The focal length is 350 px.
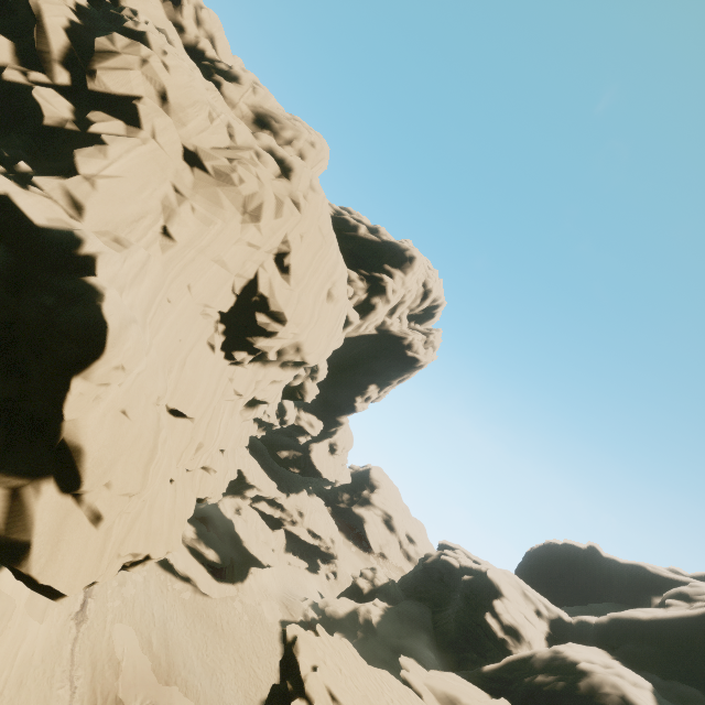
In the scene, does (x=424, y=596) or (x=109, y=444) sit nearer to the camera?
(x=109, y=444)

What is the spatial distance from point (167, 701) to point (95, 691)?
487 centimetres

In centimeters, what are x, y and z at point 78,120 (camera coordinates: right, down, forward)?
(-1016, -861, 1309)

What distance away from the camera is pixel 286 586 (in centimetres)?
4784

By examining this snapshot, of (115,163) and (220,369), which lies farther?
(220,369)

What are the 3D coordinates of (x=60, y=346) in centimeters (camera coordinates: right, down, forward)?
(-585, -12, 705)

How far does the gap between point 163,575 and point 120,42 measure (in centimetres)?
3966

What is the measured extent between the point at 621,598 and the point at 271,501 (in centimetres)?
4946

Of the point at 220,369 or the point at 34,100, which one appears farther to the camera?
the point at 220,369

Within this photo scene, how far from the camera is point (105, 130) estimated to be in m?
13.3

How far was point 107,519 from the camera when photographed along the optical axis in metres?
8.08

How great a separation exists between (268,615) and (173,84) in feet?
150

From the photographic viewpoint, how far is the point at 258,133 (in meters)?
24.2

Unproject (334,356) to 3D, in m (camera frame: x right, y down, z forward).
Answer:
(-2.52, 0.53, 48.78)

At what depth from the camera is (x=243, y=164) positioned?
60.5 ft

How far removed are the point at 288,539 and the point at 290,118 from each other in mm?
54029

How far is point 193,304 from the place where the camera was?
1553cm

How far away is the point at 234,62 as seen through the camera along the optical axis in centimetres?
3459

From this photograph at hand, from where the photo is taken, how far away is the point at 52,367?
24.1 feet

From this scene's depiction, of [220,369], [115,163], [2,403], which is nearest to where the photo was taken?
[2,403]

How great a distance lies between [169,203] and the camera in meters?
13.3

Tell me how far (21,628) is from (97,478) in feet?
83.3

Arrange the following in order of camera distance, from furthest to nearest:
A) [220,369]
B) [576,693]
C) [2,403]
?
[576,693], [220,369], [2,403]
